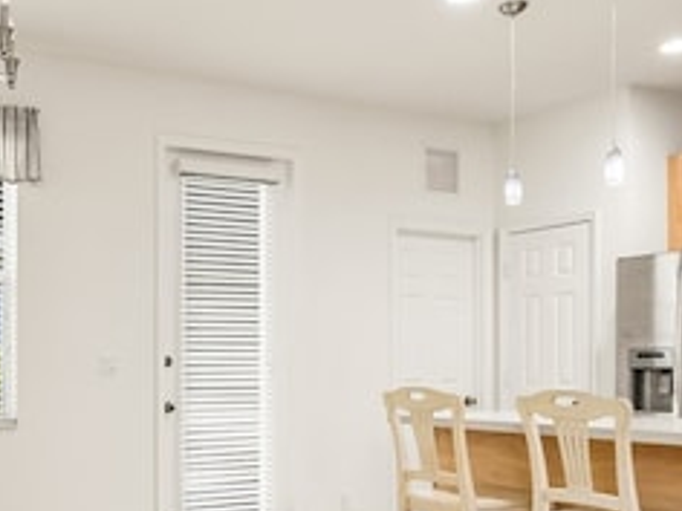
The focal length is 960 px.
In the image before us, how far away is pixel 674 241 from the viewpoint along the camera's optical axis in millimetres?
6421

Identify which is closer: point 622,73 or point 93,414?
point 93,414

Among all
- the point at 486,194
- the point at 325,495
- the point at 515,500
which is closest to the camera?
the point at 515,500

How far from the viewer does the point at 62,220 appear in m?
4.88

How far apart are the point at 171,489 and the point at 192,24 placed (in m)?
2.48

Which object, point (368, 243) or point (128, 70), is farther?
point (368, 243)

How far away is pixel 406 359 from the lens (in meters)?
6.48

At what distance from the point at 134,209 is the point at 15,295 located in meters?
0.86

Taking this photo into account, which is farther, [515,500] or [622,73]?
[622,73]

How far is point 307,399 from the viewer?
5907 millimetres

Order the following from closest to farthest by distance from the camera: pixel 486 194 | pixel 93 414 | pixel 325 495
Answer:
pixel 93 414
pixel 325 495
pixel 486 194

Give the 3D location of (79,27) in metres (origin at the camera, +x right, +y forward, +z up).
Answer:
(-1.28, 4.66, 1.12)

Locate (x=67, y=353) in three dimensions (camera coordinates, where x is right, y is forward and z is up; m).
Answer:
(-1.42, 4.83, -0.51)

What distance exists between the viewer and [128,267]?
5127mm

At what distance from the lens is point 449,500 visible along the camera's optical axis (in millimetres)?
3976

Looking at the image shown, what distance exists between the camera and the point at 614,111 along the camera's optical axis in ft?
21.0

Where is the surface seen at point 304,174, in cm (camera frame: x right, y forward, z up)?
(-25, 605, 49)

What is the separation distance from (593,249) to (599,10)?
69.6 inches

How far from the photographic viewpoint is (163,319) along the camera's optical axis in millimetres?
5269

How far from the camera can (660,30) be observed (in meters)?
5.42

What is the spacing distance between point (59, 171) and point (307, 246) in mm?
1709

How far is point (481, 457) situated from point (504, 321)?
2.53m

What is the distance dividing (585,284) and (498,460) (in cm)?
227
